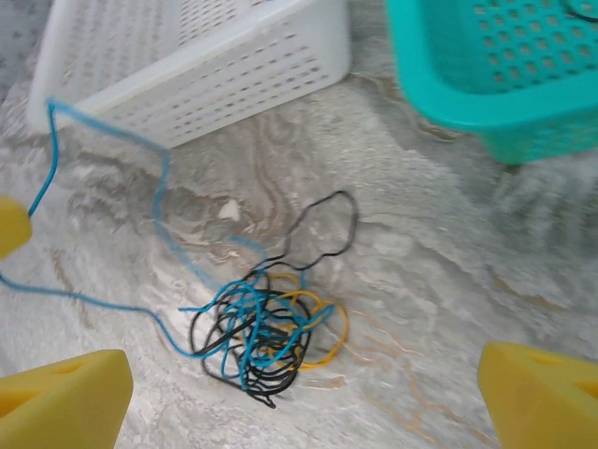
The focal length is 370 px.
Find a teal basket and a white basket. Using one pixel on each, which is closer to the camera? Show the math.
Teal basket: pixel (503, 70), depth ≈ 22.8 cm
White basket: pixel (173, 70), depth ≈ 20.6 cm
Depths: 20.6 < 22.8
Answer: white basket
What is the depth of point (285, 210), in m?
0.27
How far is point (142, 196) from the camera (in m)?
0.35
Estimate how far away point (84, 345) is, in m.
0.31
